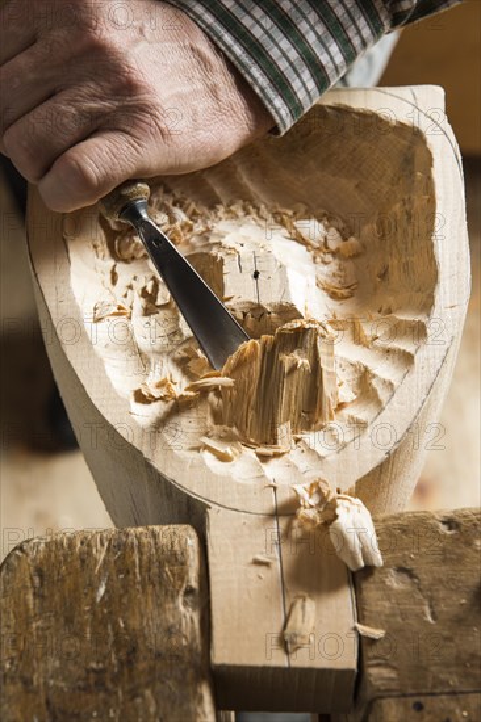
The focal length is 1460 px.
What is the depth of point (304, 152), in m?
0.702
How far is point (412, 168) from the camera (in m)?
0.669
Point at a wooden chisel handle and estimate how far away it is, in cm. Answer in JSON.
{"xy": [122, 198], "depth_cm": 63.8}
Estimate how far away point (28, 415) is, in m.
0.833
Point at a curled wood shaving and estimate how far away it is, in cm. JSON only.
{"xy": [341, 523], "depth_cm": 52.6}
